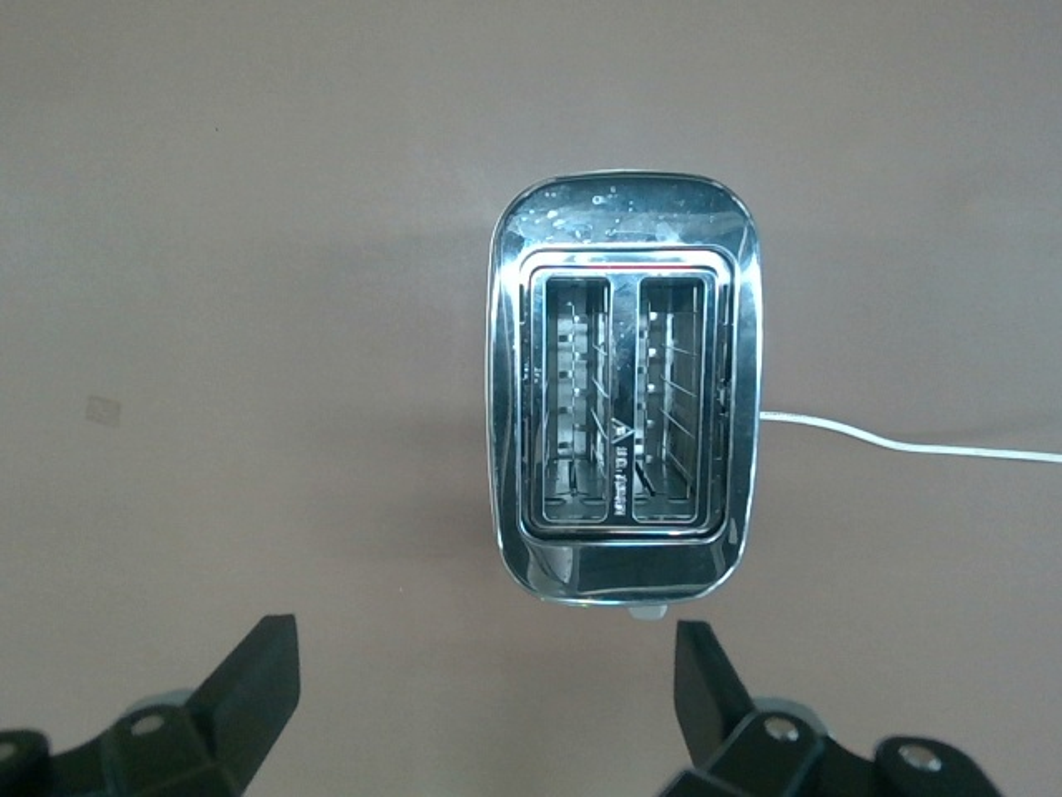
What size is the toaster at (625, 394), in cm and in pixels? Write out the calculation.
Real size ≈ 24.7 cm
Opposite edges: (625, 171), (625, 605)
Size in the image = 605 - 171 = 434 px
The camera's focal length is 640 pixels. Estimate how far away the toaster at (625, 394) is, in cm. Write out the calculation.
Distance from the camera = focal length × real size / size in the image = 640 × 24.7 / 434 = 36.4 cm
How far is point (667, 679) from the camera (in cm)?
57.7
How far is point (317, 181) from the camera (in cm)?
52.5
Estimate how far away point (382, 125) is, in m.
0.519
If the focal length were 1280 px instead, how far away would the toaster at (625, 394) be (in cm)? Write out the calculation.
Distance from the camera = focal length × real size / size in the image = 1280 × 24.7 / 434 = 72.8 cm
